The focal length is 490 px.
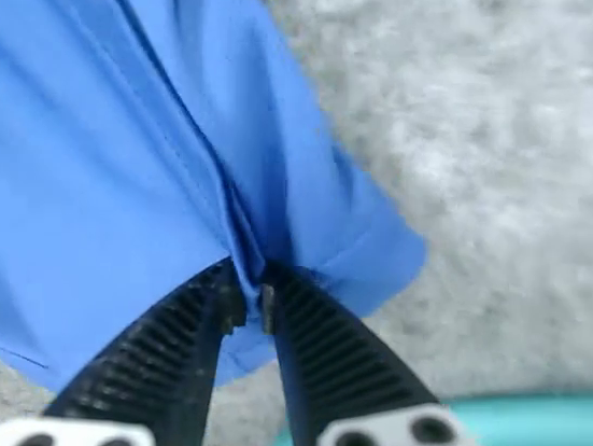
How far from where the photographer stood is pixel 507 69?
0.111 metres

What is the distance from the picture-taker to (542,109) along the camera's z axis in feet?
0.378

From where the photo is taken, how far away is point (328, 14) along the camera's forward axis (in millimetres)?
110

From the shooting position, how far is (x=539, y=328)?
149mm

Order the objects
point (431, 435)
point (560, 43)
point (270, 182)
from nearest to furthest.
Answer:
point (431, 435)
point (560, 43)
point (270, 182)

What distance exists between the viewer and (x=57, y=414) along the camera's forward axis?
0.080 meters

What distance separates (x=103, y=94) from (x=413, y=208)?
0.288 feet

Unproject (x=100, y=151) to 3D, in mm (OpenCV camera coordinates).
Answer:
(-55, -20, 135)

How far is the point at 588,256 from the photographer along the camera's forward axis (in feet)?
0.440

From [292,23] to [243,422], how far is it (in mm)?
154

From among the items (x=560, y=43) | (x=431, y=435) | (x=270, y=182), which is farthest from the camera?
(x=270, y=182)

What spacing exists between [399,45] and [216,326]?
77 mm

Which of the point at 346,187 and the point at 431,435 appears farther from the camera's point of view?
the point at 346,187

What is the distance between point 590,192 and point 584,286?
0.098ft

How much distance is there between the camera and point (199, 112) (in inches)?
4.76

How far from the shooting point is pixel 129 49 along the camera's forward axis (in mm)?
118

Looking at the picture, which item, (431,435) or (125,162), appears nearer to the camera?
(431,435)

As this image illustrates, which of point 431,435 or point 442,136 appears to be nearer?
point 431,435

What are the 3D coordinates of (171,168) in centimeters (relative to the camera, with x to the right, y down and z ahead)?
(-3.4, -1.5, 13.3)

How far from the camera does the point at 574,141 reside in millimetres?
118

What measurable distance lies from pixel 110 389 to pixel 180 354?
0.015m

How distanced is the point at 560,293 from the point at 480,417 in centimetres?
4.9

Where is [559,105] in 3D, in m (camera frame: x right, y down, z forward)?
(0.060, -0.027, 0.114)
